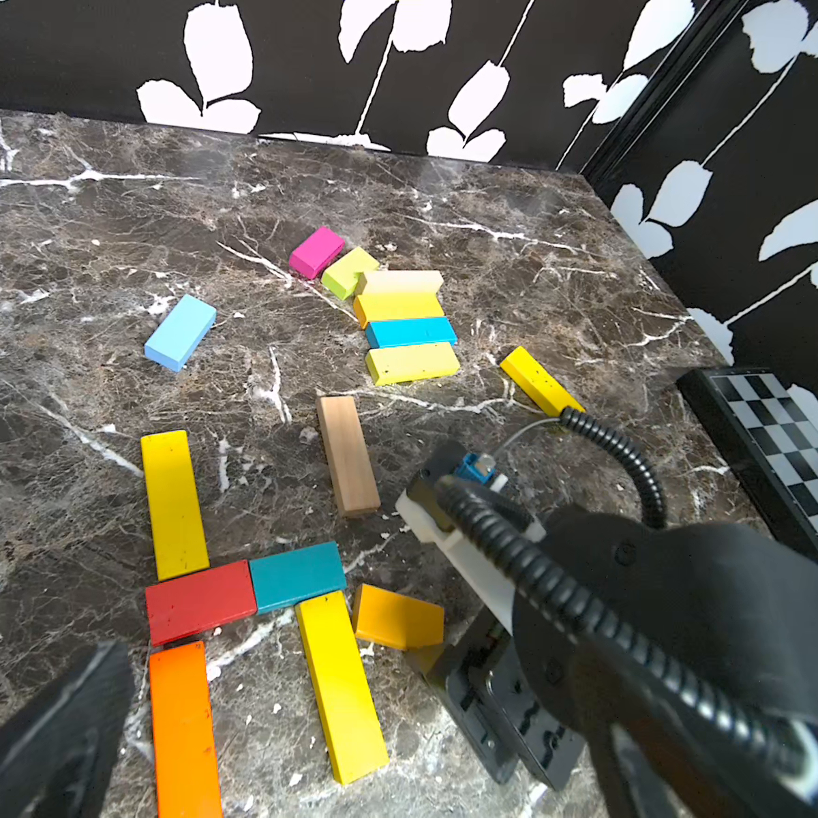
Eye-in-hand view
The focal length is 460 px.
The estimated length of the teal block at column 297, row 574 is 59 millimeters.
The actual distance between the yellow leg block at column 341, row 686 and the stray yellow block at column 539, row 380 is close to 329 millimeters.
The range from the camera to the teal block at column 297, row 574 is 296 millimeters.
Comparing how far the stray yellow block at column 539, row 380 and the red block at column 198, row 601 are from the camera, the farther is the stray yellow block.
